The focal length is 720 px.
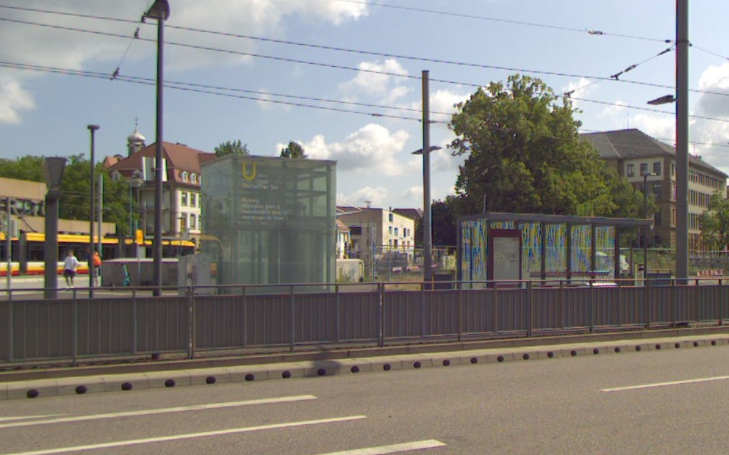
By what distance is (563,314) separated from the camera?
12730 millimetres

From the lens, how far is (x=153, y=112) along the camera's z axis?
1000 cm

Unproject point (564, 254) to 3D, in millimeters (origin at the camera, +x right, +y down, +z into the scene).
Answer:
(7438, 948, 26247)

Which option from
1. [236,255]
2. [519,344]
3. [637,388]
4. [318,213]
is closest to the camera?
[637,388]

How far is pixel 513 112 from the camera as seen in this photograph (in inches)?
2929

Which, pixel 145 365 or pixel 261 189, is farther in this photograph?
pixel 261 189

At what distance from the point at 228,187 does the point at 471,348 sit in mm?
11894

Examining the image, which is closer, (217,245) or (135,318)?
(135,318)

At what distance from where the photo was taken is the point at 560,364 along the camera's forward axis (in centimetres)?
1012

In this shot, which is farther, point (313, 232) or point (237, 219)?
point (313, 232)

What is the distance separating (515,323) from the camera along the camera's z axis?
1220cm

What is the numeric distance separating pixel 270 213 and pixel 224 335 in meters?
11.9

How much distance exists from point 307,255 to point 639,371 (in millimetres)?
14709

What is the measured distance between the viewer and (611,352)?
11.4 metres

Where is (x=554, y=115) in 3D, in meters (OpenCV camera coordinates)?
(20.75, -11.70, 77.59)

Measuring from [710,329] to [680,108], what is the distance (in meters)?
4.31

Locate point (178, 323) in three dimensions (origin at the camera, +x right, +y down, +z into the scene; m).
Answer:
(-2.47, 1.24, 9.90)

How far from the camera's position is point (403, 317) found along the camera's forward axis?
11337 millimetres

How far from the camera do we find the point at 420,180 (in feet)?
77.5

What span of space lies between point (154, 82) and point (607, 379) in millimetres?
6918

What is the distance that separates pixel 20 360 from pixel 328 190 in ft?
46.6

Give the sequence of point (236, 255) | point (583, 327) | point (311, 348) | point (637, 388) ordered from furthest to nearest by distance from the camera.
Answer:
point (236, 255) → point (583, 327) → point (311, 348) → point (637, 388)

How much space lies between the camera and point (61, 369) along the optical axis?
9128mm
